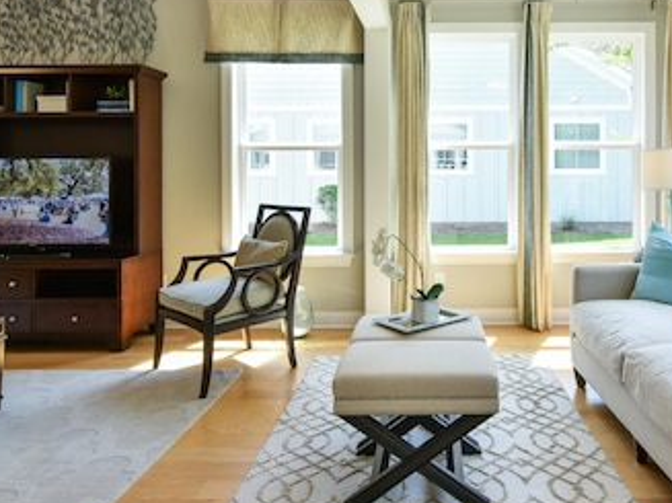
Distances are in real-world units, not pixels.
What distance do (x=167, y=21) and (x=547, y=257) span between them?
335cm

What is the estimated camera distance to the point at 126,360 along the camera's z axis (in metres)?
3.83

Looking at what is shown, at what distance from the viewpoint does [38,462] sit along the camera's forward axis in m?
2.62

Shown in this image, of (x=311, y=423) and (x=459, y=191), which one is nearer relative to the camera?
(x=311, y=423)

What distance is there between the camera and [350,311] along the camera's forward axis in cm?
430

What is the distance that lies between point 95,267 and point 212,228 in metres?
0.79

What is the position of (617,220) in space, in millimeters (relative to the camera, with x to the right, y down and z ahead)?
(2275, -238, 4029)

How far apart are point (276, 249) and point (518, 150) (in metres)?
1.94

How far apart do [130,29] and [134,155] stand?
0.99 m

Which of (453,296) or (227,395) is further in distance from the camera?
(453,296)

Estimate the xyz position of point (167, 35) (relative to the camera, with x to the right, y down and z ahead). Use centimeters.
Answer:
(-123, -163, 415)

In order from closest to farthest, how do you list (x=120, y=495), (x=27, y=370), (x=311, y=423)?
1. (x=120, y=495)
2. (x=311, y=423)
3. (x=27, y=370)

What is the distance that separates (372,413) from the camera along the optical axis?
195 cm

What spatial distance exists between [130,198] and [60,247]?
0.54m

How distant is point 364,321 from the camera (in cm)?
265

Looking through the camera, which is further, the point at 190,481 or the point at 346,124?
the point at 346,124

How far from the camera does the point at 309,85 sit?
4.16m

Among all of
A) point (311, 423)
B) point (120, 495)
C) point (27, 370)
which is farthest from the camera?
point (27, 370)

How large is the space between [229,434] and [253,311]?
2.60 ft

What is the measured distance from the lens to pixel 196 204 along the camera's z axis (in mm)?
4331

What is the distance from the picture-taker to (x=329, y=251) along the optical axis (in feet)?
14.1

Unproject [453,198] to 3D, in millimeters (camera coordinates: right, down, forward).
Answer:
(956, -435, 4236)

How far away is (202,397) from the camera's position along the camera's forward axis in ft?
10.3
